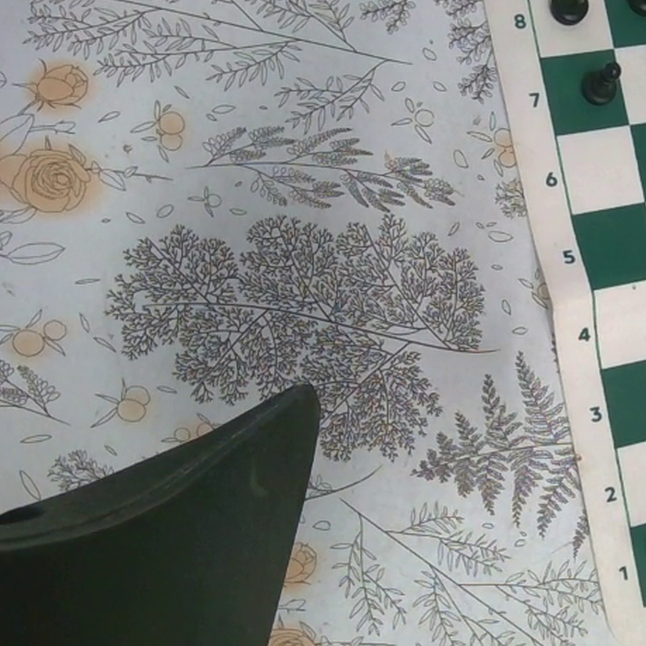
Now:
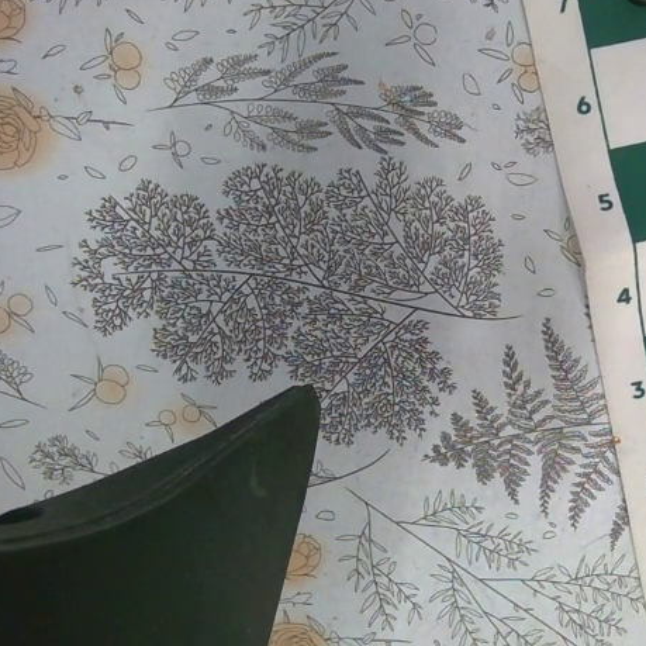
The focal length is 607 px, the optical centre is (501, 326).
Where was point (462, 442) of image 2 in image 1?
[446, 459]
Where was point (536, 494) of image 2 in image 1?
[510, 506]
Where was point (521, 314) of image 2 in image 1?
[498, 348]
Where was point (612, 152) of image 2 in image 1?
[574, 217]
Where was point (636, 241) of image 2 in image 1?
[594, 289]
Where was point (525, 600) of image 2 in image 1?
[499, 603]
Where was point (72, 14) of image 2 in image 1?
[128, 88]
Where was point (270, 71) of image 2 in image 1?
[294, 140]
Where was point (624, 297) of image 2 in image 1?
[584, 335]
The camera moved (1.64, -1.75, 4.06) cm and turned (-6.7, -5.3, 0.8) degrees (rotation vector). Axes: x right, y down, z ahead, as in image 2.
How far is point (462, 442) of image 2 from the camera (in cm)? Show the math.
In image 1: (446, 459)
Lens distortion: small
With the camera's turn undone = (446, 459) rotated by (6.7, 5.3, -0.8) degrees = (504, 386)
Parallax in y = 386 - 442 = -56 px
Pixels from centre = 386 - 326 = 60 px
Depth = (focal length * move down - pixels from centre * move ahead) / parallax = (607 * (-1.75) - 60 * 4.06) / (-56) = (-1062.25 - 243.6) / (-56) = -1305.85 / (-56) = 23.3 cm
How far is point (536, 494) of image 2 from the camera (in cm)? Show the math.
In image 1: (510, 506)
Lens distortion: small
With the camera's turn undone = (510, 506) rotated by (6.7, 5.3, -0.8) degrees = (567, 431)
Parallax in y = 431 - 494 = -63 px
Pixels from centre = 431 - 326 = 105 px
Depth = (focal length * move down - pixels from centre * move ahead) / parallax = (607 * (-1.75) - 105 * 4.06) / (-63) = (-1062.25 - 426.3) / (-63) = -1488.55 / (-63) = 23.6 cm
